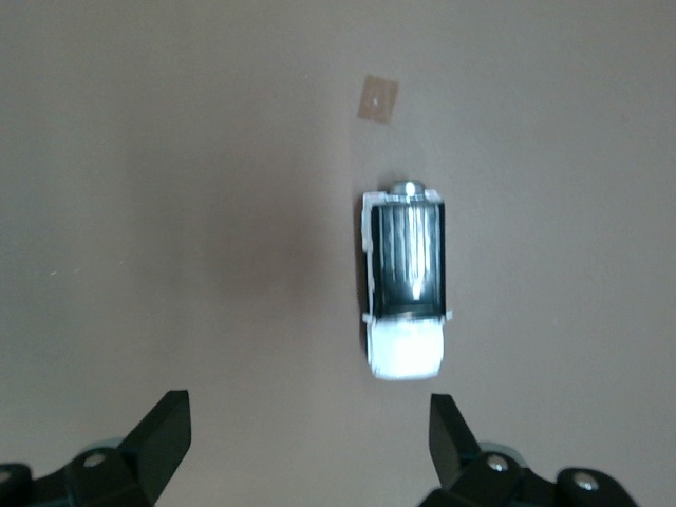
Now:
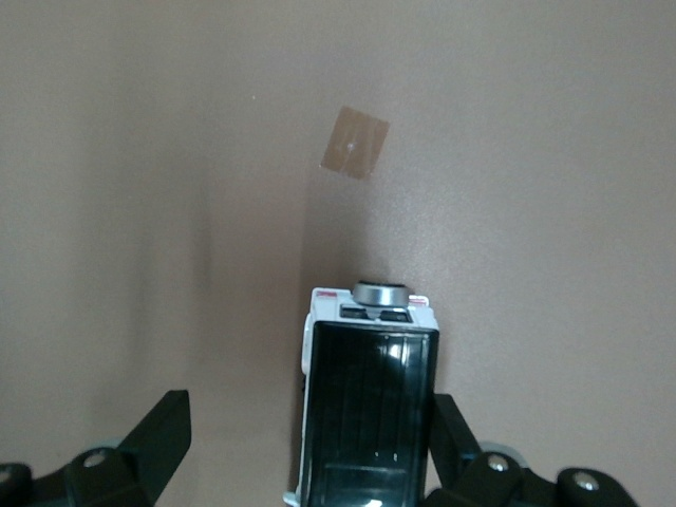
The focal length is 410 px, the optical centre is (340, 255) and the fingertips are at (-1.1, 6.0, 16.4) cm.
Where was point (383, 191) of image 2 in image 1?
[400, 130]
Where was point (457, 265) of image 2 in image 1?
[454, 172]
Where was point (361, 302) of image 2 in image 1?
[396, 194]
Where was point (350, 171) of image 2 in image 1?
[376, 119]
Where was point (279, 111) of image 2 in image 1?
[324, 84]
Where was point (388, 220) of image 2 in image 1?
[405, 148]
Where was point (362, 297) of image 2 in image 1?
[396, 191]
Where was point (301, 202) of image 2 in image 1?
[346, 143]
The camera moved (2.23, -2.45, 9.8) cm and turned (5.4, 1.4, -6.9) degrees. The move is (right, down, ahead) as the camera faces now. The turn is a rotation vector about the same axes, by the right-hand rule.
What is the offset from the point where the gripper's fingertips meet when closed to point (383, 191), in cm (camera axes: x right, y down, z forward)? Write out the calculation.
Match in image 1: (400, 130)
Lens distortion: small
Corrected for the turn = (400, 130) rotated by (-5.4, -1.4, 6.9) degrees = (400, 179)
Disparity in x = 400 - 383 = 17 px
Pixels from centre = 400 - 340 = 60 px
Depth = (focal length * move right - pixels from centre * move ahead) / disparity = (410 * 2.23 - 60 * 9.8) / 17 = (914.3 - 588) / 17 = 326.3 / 17 = 19.2 cm
Right of the camera = (x - centre x) * depth / focal length = (383 - 340) * 19.2 / 410 = 2.0 cm
Down from the camera = (y - centre y) * depth / focal length = (191 - 255) * 19.2 / 410 = -3.0 cm
Offset = (right, down, depth) - fingertips = (2.0, -3.0, 19.2) - (-1.1, 6.0, 16.4) = (3.1, -9.0, 2.8) cm
Is that point where the fingertips would close? no
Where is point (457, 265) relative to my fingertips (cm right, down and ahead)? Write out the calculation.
Match in image 1: (454, 172)
Lens distortion: small
Corrected for the turn = (454, 172) rotated by (-5.4, -1.4, 6.9) degrees = (449, 225)
Disparity in y = 225 - 265 = -40 px
Pixels from centre = 225 - 255 = -30 px
Depth = (focal length * move down - pixels from centre * move ahead) / disparity = (410 * (-2.45) - (-30) * 9.8) / (-40) = (-1004.5 - (-294)) / (-40) = -710.5 / (-40) = 17.8 cm
Right of the camera = (x - centre x) * depth / focal length = (457 - 340) * 17.8 / 410 = 5.1 cm
Down from the camera = (y - centre y) * depth / focal length = (265 - 255) * 17.8 / 410 = 0.4 cm
Offset = (right, down, depth) - fingertips = (5.1, 0.4, 17.8) - (-1.1, 6.0, 16.4) = (6.2, -5.6, 1.4) cm
Is that point where the fingertips would close? no
